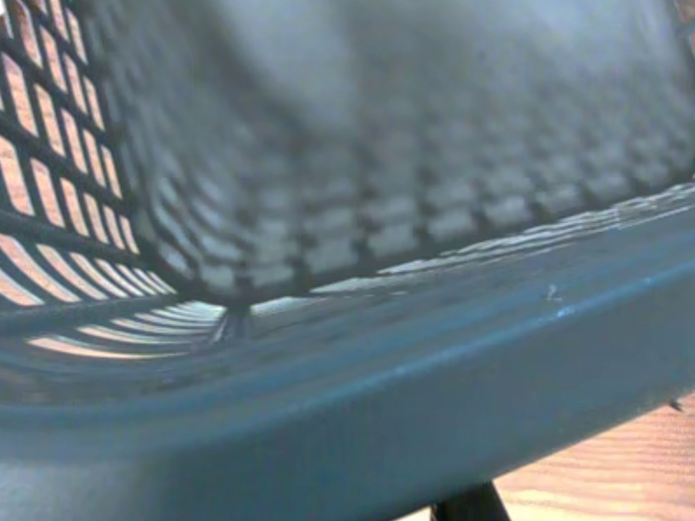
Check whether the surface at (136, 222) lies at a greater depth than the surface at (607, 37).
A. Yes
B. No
B. No

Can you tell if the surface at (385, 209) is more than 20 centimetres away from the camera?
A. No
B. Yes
B. Yes

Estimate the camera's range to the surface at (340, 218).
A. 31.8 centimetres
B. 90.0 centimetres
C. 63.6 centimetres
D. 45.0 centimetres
A. 31.8 centimetres

